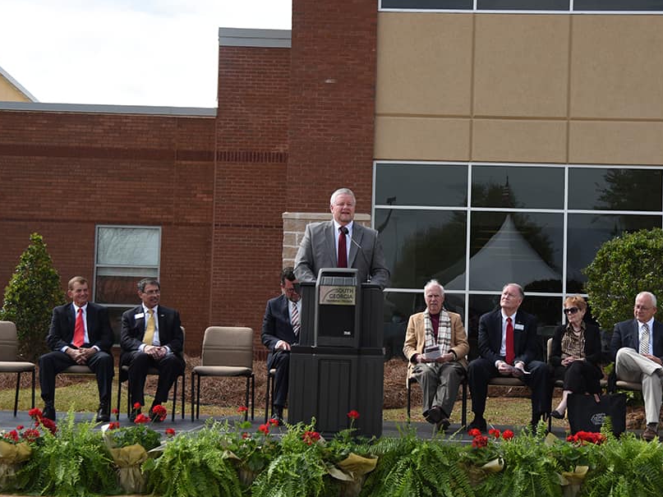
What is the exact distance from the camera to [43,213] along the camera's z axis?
18667mm

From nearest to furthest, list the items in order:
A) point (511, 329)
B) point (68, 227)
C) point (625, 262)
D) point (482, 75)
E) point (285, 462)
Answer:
point (285, 462) < point (511, 329) < point (625, 262) < point (482, 75) < point (68, 227)

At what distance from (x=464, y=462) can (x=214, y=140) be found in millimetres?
12307

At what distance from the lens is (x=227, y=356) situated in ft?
37.4

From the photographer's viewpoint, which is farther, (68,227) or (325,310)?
(68,227)

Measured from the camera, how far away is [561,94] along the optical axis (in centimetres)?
1538

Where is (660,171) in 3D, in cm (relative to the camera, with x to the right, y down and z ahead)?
(474, -111, 1539)

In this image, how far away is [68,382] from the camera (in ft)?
49.6

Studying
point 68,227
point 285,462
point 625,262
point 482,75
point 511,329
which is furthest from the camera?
point 68,227

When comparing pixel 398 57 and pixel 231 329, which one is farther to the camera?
pixel 398 57

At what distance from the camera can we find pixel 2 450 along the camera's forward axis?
7063mm

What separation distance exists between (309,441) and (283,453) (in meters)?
0.18

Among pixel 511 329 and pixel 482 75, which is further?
pixel 482 75

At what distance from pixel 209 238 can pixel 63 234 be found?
8.08ft

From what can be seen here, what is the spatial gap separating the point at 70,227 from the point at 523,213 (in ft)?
25.7

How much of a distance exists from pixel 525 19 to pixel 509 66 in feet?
2.38

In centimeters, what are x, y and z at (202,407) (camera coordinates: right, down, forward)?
(-148, 183, 1256)

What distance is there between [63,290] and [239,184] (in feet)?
11.0

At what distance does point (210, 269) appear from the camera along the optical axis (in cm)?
1851

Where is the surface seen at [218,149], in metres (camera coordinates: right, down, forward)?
(-1.82, -1.60, 17.74)

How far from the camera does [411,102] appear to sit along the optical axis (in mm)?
15691

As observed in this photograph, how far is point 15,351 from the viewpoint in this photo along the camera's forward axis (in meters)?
11.6

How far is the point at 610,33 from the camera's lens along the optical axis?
15.3 m
